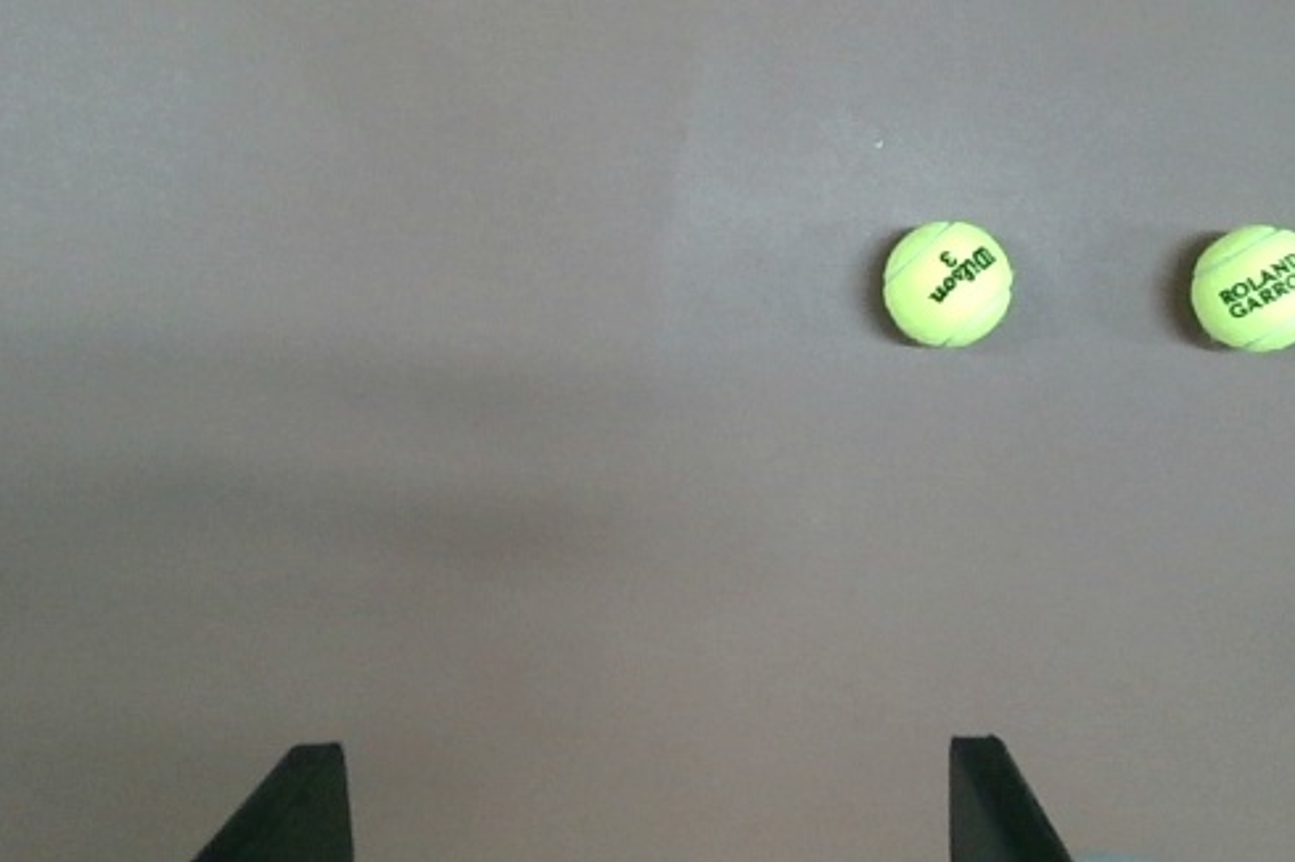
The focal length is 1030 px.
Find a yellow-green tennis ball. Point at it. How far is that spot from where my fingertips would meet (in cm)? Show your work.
Where the fingertips would meet: at (649, 757), depth ≈ 16.4 cm
Yellow-green tennis ball: at (950, 268), depth ≈ 54.9 cm
Ahead = object depth − fingertip depth = 54.9 − 16.4 = 38.5 cm
Right of the fingertips ≈ 13.6 cm
Down from the fingertips ≈ -12.2 cm
Total distance = √(ahead² + right² + down²) = √(38.5² + 13.6² + (-12.2)²) = 42.6 cm
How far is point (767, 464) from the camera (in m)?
0.60
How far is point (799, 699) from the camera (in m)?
0.61
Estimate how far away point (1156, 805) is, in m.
0.62
